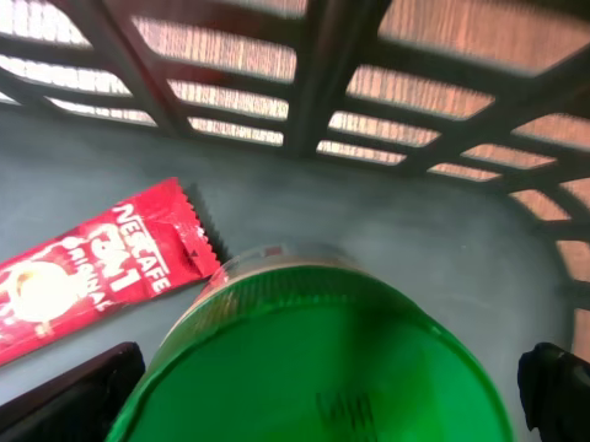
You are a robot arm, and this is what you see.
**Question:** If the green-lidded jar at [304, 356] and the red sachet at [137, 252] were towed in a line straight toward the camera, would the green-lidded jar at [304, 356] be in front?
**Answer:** yes

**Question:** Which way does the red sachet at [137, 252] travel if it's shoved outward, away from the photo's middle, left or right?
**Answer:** left

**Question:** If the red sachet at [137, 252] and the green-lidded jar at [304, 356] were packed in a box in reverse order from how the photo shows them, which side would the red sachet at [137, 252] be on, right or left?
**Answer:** right

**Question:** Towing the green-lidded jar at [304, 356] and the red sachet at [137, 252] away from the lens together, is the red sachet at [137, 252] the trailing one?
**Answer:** no

